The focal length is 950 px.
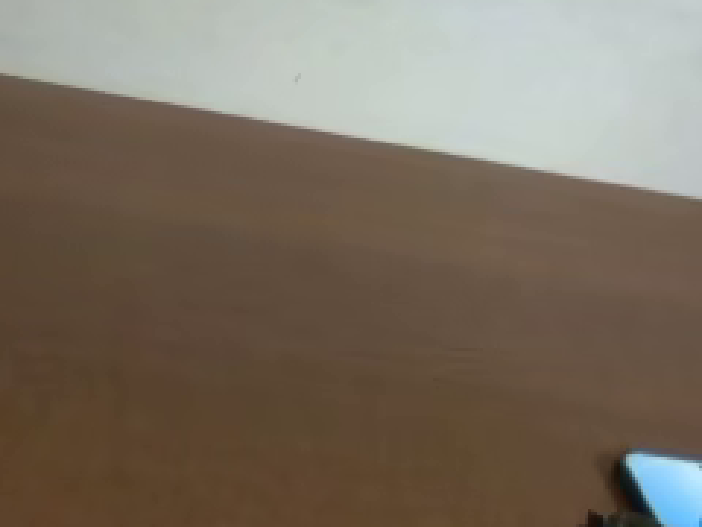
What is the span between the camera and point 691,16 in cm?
65.7

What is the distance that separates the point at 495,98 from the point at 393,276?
201mm

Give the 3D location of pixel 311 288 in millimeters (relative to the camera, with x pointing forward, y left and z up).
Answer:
(483, 21, -12)

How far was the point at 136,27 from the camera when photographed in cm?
58.6

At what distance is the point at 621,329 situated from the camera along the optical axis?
1.776 feet

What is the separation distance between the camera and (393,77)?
63.9cm

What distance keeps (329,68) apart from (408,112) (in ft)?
0.211

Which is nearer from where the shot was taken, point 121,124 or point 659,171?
point 121,124

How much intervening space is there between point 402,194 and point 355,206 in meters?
0.042

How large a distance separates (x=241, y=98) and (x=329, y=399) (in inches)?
10.92

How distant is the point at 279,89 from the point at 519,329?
0.229m

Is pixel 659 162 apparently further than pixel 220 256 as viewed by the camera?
Yes

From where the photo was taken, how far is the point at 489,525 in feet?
1.246

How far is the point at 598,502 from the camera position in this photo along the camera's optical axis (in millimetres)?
413

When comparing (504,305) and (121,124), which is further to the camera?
(121,124)

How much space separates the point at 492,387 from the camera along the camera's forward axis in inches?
18.06

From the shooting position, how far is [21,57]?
0.579m

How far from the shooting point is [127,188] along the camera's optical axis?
1.672 ft

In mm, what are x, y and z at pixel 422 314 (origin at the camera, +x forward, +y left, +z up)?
(494, -33, -25)

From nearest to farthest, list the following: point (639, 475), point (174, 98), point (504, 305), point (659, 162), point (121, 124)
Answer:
point (639, 475) < point (504, 305) < point (121, 124) < point (174, 98) < point (659, 162)

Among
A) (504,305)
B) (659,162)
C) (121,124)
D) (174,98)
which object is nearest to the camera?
(504,305)

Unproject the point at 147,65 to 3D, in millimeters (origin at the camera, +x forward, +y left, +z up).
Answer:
(601, 131, 128)

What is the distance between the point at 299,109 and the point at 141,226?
0.631ft
